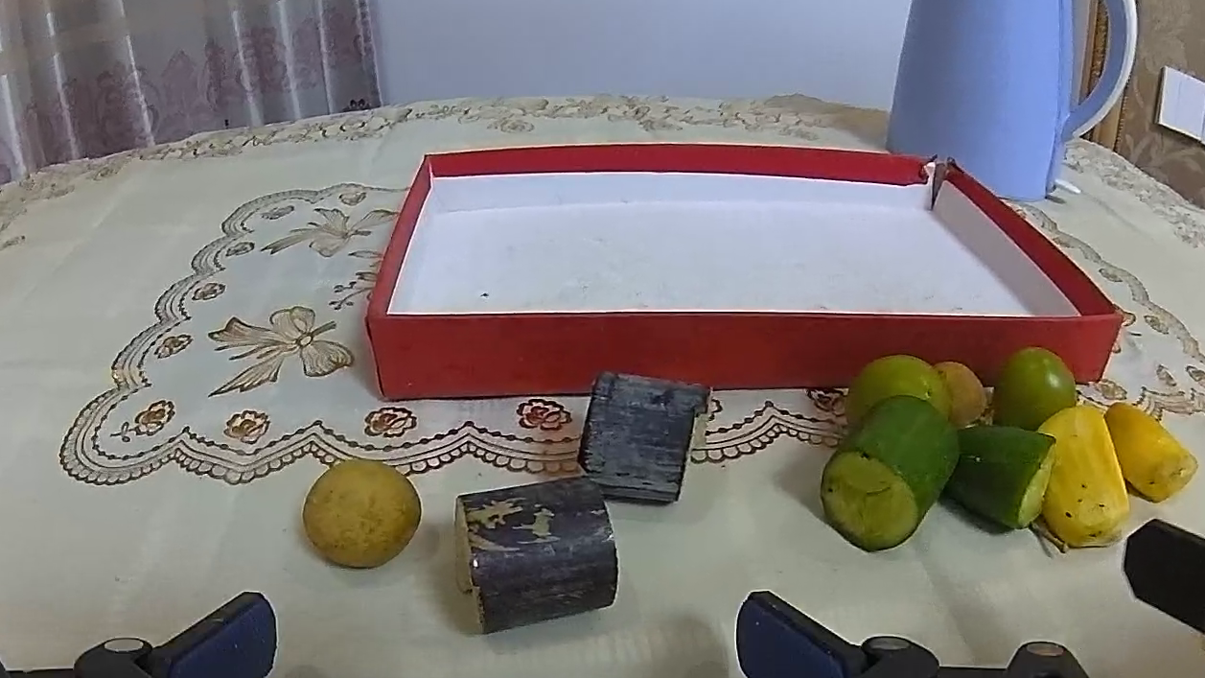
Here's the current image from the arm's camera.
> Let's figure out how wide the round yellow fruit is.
Around 3.1 cm across.
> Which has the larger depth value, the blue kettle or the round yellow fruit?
The blue kettle is further away.
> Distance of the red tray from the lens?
It's about 23.8 cm away.
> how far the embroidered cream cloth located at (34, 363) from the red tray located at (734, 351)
About 31.8 cm.
